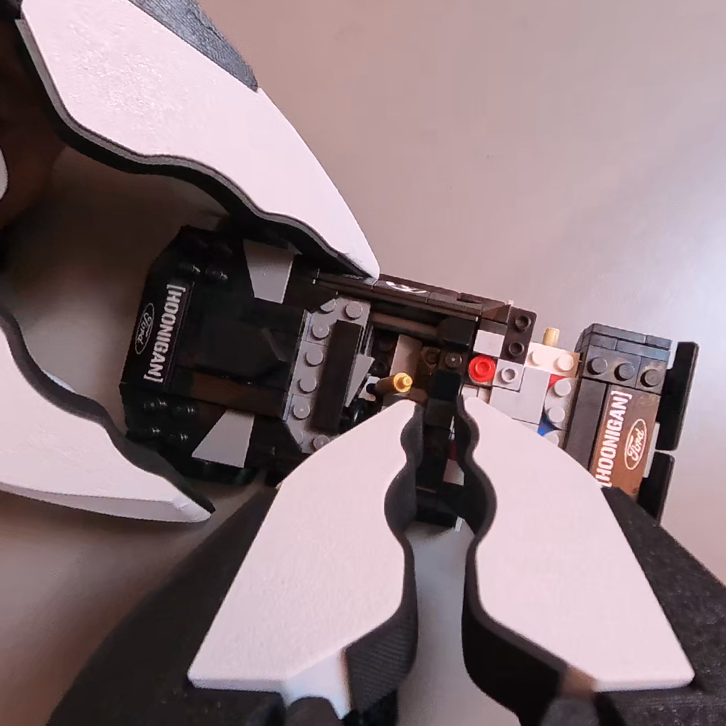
Need the closer of the spot at pixel [63, 137] and the spot at pixel [118, 644] to the camera.
=> The spot at pixel [118, 644].
What's the depth of the spot at pixel [548, 175] in this frame? Use cm.
=> 17.8 centimetres.
From the camera's viewpoint, is the spot at pixel [485, 274] closer in than the spot at pixel [545, 489]? Reply YES or NO.
=> NO.
Find the distance between the spot at pixel [99, 608] and the camera. Use cm.
=> 17.5 centimetres.
Distance, the spot at pixel [246, 260] to the spot at pixel [99, 608]? Use cm.
=> 12.6 centimetres.
